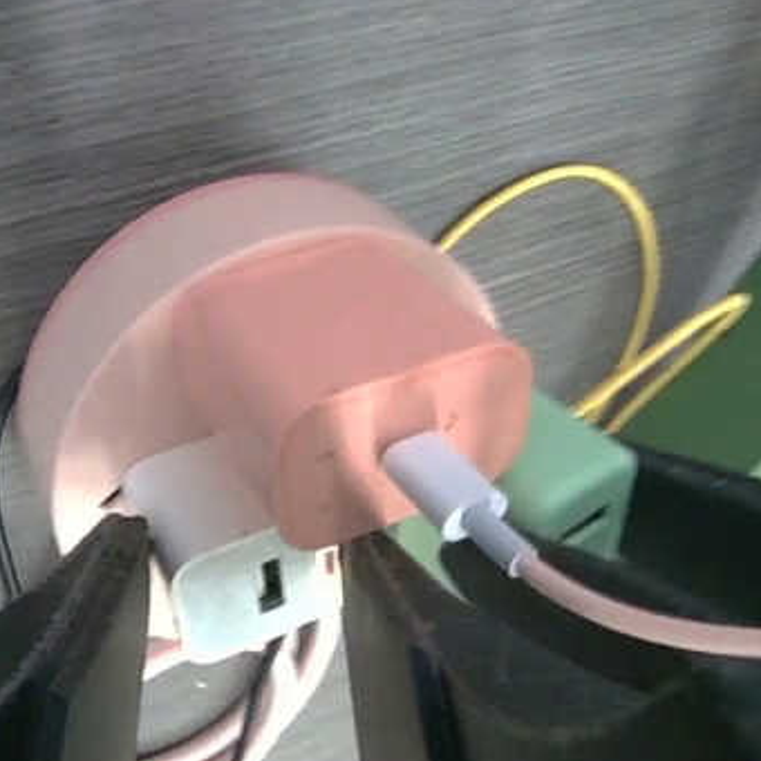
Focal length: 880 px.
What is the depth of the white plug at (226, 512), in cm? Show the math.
Real size ≈ 3.7 cm
Endpoints: (199, 442), (274, 636)
Size in the image = √((274 − 199)² + (636 − 442)²) = 208 px
Distance = focal length × real size / size in the image = 880 × 3.7 / 208 = 15.7 cm
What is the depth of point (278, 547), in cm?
14.5
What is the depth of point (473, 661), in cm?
8.3
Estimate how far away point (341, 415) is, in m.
0.119
